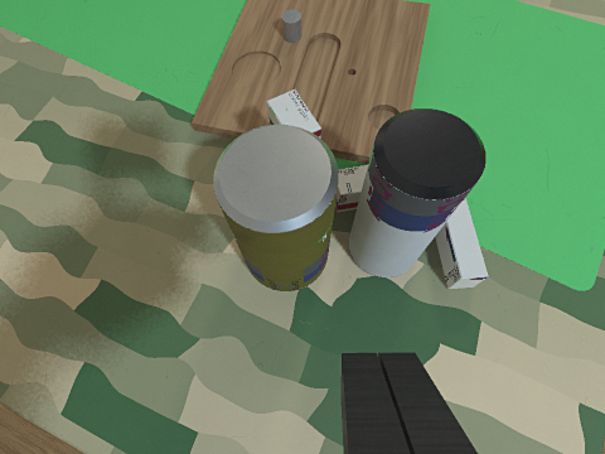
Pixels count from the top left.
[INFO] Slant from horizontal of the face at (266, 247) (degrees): 90
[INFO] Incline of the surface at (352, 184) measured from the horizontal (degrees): 0
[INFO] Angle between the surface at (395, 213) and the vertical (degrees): 0
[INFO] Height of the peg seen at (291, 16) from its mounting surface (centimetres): 2.2
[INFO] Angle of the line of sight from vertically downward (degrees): 24
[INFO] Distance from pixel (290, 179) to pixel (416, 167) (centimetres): 6.1
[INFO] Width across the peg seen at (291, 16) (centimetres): 1.9
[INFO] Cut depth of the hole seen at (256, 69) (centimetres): 0.3
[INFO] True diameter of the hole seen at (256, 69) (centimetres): 4.9
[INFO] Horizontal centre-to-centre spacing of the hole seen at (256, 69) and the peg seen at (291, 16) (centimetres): 5.5
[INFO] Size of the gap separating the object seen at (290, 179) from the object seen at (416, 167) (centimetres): 1.6
